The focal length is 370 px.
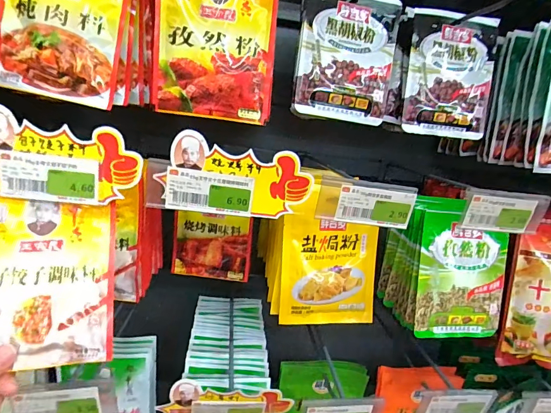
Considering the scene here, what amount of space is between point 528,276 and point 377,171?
13.36 inches

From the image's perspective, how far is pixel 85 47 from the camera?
1.260 ft

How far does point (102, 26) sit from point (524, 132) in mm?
545

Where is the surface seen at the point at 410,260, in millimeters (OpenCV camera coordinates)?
(171, 69, 465)

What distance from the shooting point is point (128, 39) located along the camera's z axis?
403mm

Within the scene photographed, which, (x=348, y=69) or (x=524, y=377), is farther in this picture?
(x=524, y=377)

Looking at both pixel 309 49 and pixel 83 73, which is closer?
pixel 83 73

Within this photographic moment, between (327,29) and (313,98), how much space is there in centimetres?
8.6

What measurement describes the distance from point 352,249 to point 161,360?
1.239 feet

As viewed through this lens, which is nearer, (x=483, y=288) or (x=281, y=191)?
(x=281, y=191)

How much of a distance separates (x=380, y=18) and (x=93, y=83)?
0.35 m

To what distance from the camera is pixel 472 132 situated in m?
0.52

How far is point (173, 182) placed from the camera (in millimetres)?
355

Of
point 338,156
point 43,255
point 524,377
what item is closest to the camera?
point 43,255

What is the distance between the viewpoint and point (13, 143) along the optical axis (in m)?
0.33

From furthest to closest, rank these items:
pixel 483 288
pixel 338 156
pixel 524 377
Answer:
pixel 338 156 > pixel 524 377 > pixel 483 288

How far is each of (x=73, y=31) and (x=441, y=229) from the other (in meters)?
0.45

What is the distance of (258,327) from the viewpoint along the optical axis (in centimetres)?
62.8

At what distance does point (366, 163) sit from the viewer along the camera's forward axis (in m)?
0.73

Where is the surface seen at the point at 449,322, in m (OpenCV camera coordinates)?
(0.215, 0.143, 0.449)

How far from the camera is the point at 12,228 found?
0.34m

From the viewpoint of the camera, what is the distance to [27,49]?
0.38 m

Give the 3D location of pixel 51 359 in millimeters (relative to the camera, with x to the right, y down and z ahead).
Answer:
(-189, 130, 329)
